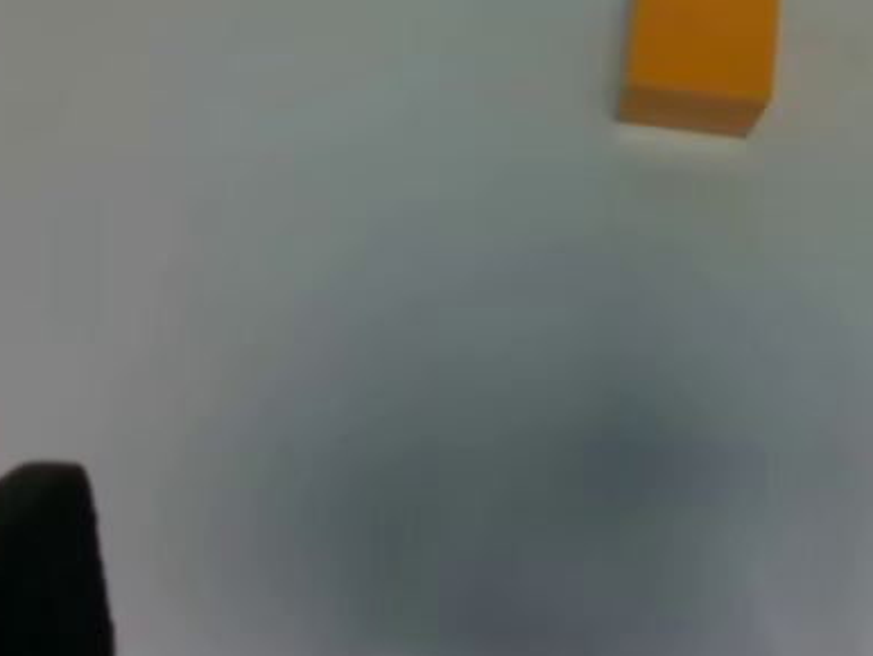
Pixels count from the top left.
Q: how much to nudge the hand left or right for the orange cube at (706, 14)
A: Roughly 1.1 inches to the right for the orange cube at (706, 14).
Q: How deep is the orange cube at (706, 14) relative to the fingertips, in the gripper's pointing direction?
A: Approximately 10.0 inches.
